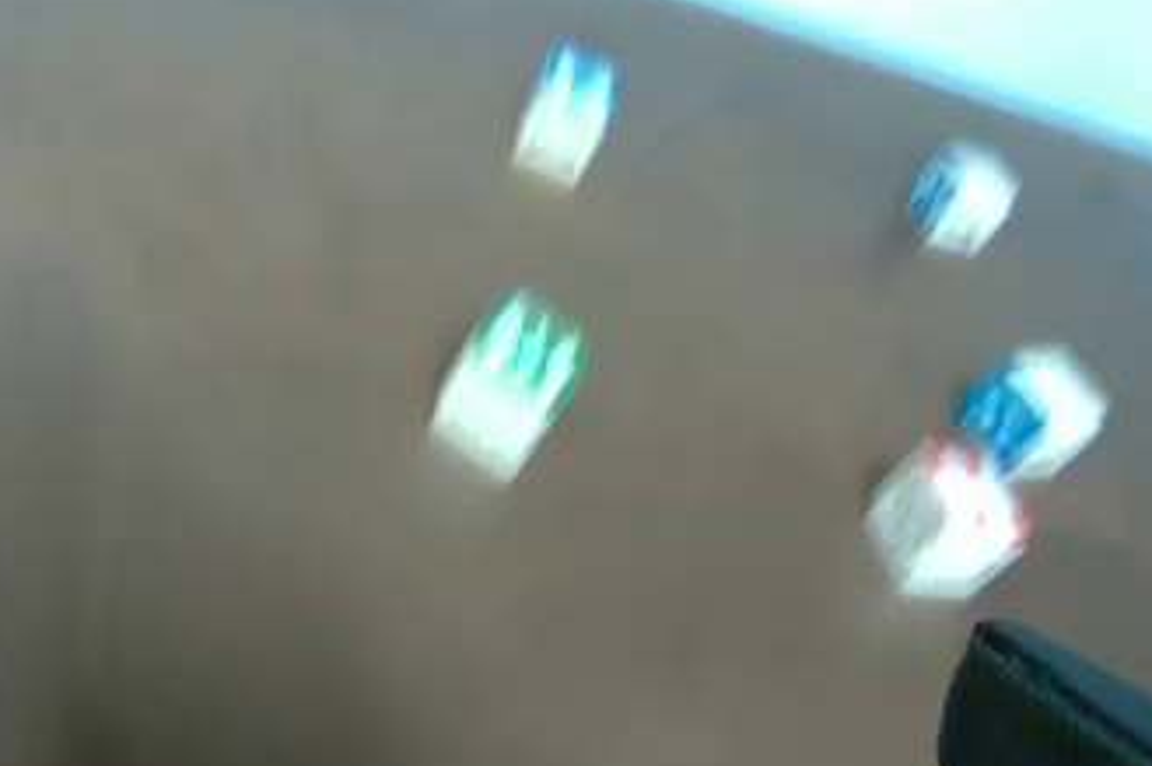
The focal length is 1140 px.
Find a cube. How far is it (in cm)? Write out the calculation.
Position in the image: (971, 187)
Edges: (922, 237), (999, 161)
Size in pixels = √((999 − 922)² + (237 − 161)²) = 108 px
Real size ≈ 4.9 cm
Depth = focal length × real size ÷ size in pixels = 1140 × 4.9 ÷ 108 = 51.7 cm
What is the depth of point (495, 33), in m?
0.522
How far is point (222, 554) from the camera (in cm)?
28.0
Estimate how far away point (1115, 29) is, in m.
0.686
